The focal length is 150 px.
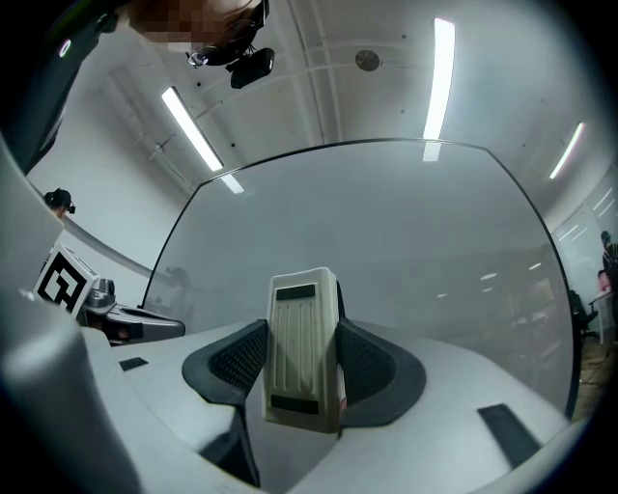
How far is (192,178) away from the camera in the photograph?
2.20 metres

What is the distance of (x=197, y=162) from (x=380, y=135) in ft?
10.08

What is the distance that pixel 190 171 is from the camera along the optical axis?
6.830 ft

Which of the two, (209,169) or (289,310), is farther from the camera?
(209,169)

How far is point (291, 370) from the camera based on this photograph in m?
0.08

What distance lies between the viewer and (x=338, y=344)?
0.09 metres

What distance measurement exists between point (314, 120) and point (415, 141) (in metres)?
1.81

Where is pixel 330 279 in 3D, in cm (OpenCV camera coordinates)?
(1.5, 2.3, 9.9)

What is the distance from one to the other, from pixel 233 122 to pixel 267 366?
2.73m

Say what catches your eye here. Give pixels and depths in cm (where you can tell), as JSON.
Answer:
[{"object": "eraser", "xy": [303, 347], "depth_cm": 8.5}, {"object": "board", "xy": [386, 251]}]

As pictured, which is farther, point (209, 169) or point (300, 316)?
point (209, 169)

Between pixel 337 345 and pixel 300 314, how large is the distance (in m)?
0.03

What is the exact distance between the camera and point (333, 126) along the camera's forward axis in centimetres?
165.6

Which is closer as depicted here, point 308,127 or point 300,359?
point 300,359

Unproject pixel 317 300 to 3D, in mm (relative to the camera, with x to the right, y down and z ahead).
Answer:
(5, 36, 95)

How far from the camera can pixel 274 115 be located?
5.200ft

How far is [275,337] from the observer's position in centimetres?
9.2

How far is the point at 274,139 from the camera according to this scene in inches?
76.37
